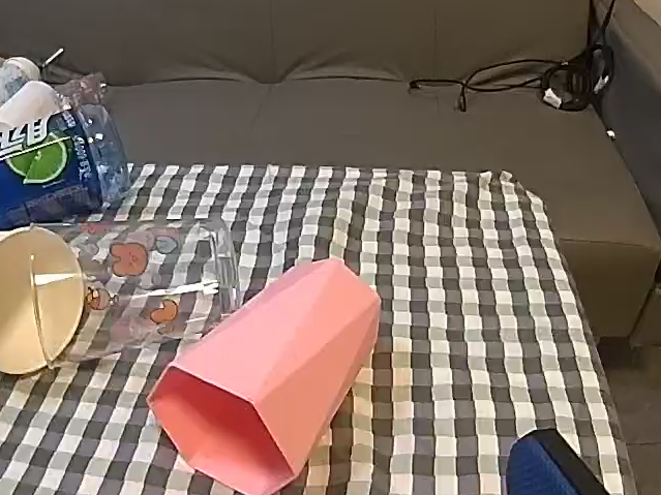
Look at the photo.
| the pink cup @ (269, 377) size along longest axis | 10.8cm |
